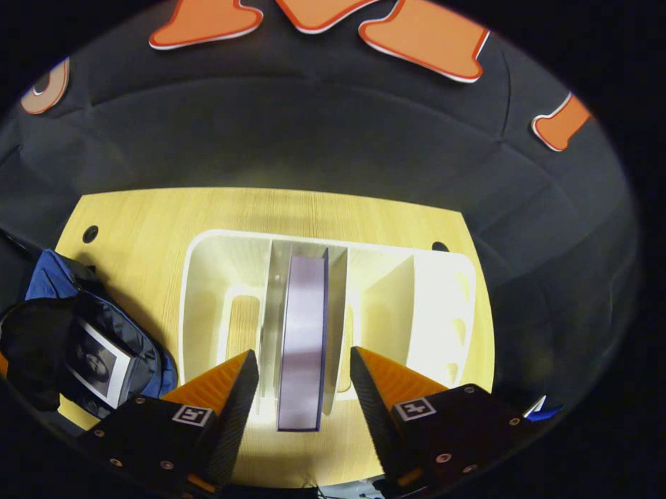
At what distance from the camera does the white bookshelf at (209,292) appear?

277 millimetres

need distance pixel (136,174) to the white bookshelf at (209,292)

349 millimetres

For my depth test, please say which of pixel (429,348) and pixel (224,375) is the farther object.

Pixel (429,348)

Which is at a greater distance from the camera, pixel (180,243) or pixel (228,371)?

Pixel (180,243)

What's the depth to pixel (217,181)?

415 millimetres

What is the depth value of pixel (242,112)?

240 millimetres

